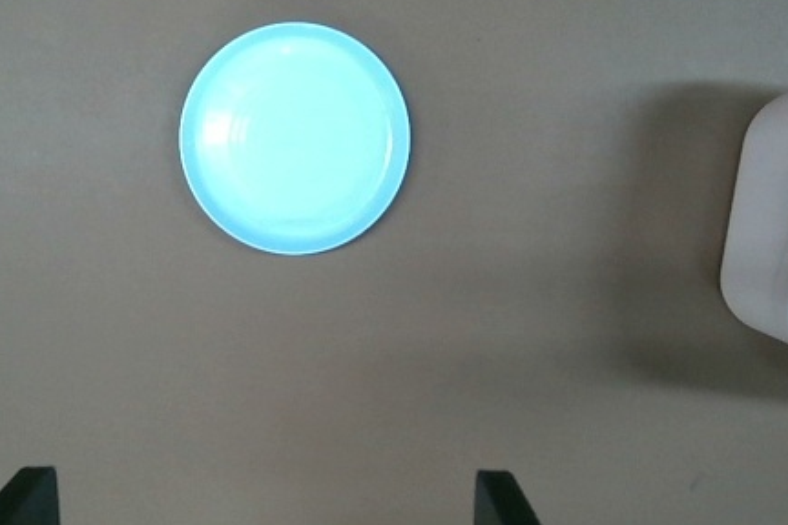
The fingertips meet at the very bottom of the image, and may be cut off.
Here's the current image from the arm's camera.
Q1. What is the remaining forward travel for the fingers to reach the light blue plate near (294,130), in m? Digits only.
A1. 0.429

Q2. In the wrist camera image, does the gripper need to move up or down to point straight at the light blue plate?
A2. up

